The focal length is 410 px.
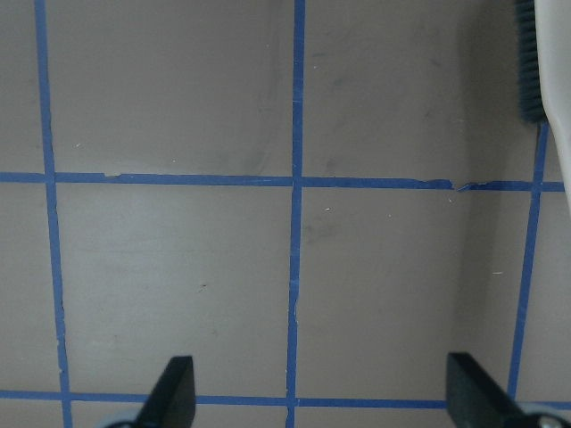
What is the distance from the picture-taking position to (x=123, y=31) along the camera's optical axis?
386mm

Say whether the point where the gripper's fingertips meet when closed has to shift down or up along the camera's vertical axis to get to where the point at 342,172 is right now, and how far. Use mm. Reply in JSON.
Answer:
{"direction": "up", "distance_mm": 98}

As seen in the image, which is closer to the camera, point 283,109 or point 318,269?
point 283,109

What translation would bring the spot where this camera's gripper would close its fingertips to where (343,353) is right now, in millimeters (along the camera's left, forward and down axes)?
(-45, 279, 91)

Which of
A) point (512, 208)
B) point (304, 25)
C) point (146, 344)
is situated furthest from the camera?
point (146, 344)

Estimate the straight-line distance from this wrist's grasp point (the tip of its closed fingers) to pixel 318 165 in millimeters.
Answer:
268

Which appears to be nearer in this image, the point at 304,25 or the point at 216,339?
the point at 304,25

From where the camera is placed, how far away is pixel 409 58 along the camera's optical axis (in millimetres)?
389

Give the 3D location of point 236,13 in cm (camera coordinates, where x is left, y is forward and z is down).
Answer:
(5.0, 38.3, -18.4)

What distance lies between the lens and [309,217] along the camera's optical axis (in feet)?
1.360

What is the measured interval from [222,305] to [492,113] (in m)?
0.330

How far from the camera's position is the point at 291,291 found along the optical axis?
42.8 centimetres

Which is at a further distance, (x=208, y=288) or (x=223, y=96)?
(x=208, y=288)

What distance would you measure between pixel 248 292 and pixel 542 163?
32.1 centimetres

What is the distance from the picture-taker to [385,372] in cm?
44.2

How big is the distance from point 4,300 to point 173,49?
31.5 centimetres

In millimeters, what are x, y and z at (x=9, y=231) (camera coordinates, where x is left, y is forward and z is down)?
(287, 418, 20)

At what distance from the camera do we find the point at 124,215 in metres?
0.415

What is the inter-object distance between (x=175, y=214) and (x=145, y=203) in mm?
31

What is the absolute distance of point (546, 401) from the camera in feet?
1.467

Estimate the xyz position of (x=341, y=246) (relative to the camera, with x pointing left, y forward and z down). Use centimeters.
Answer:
(-5.1, 41.9, 3.6)

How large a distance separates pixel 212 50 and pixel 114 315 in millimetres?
287

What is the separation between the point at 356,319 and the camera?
0.432 metres

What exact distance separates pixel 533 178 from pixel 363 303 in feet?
0.687

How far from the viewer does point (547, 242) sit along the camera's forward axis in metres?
0.418

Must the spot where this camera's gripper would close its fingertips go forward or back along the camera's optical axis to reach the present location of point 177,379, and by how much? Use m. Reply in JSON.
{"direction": "back", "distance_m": 0.033}

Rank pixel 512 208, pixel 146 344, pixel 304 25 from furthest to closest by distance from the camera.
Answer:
pixel 146 344
pixel 512 208
pixel 304 25
